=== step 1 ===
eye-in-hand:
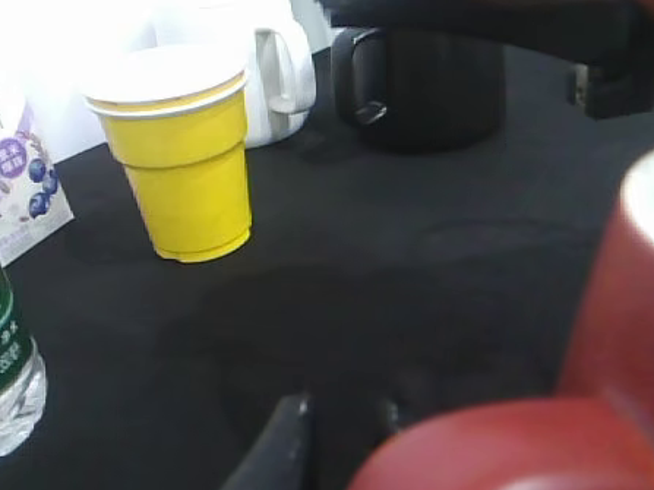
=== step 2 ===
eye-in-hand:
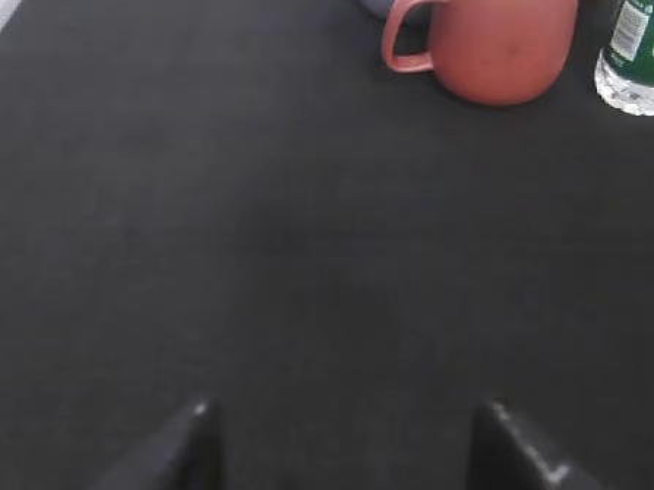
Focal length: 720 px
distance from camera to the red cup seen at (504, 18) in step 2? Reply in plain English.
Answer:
That's 414 mm.
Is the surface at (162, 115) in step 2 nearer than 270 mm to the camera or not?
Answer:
no
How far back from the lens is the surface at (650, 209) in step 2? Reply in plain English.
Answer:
Around 401 mm.
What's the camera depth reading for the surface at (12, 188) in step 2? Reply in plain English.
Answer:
Close to 410 mm.
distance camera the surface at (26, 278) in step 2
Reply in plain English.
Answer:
Depth: 365 mm.
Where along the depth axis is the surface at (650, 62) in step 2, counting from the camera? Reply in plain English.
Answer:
430 mm from the camera.
